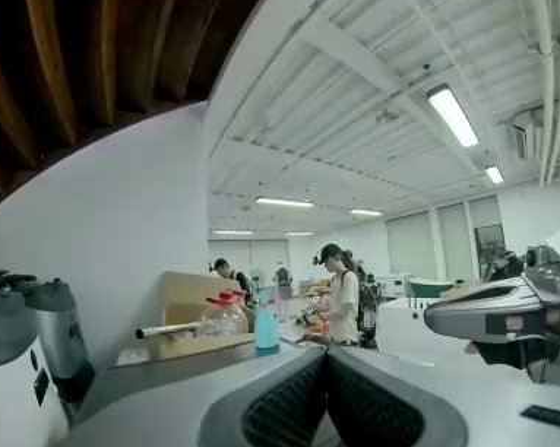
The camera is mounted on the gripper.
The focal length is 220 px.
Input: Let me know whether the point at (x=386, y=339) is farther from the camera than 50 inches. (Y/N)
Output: Y
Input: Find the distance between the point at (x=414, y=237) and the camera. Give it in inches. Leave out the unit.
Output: 174.7
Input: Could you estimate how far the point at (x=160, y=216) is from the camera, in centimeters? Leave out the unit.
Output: 156.3
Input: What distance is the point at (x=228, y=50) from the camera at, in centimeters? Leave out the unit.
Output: 136.2
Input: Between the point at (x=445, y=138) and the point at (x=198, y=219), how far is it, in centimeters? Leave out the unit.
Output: 270.6
